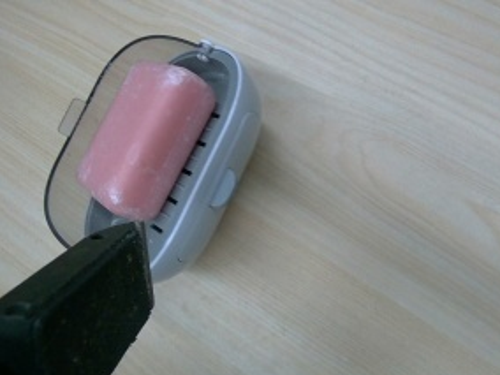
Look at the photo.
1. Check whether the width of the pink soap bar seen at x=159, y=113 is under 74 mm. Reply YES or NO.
YES
